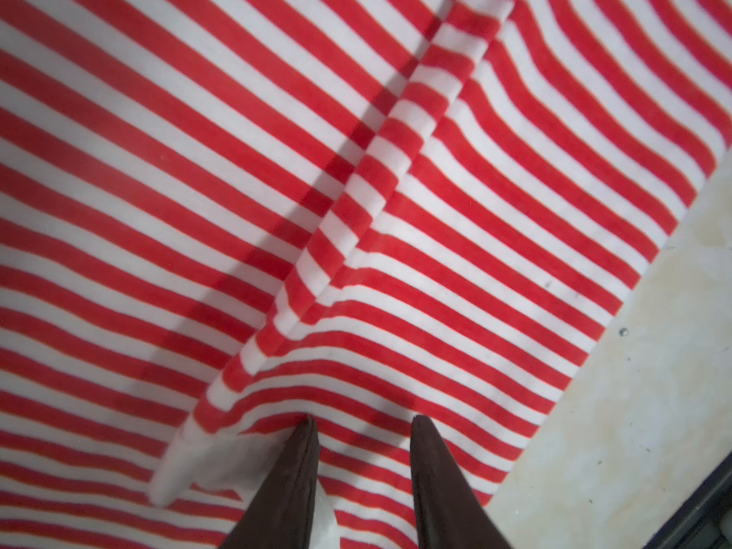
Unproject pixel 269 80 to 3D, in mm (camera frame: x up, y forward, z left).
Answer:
(41, 68, 22)

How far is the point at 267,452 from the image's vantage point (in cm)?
9.3

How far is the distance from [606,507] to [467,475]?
3.63 inches

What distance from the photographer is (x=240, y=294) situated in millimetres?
81

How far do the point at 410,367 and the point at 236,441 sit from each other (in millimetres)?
54

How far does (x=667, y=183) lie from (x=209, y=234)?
0.13m

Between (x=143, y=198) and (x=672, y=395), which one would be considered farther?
(x=672, y=395)

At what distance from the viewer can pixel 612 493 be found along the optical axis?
0.15m

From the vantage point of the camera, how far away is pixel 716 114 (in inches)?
3.61

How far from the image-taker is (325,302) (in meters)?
0.08

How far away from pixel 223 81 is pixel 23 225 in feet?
0.17

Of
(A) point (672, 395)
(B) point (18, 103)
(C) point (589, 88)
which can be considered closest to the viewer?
(B) point (18, 103)

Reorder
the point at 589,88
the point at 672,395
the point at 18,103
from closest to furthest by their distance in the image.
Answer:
the point at 18,103
the point at 589,88
the point at 672,395

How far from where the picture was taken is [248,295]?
0.08 m

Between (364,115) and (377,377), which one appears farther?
(377,377)

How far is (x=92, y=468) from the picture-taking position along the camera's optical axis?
3.38 inches

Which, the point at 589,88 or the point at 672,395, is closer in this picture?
the point at 589,88

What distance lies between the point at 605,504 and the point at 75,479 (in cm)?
20.8

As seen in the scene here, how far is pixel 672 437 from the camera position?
150mm

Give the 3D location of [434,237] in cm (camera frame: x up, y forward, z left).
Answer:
(1.0, 8.6, -1.9)

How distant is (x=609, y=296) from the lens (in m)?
0.10

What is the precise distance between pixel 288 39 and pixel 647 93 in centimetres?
9.7

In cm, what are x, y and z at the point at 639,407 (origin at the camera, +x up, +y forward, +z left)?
(-5.3, 13.7, -11.5)
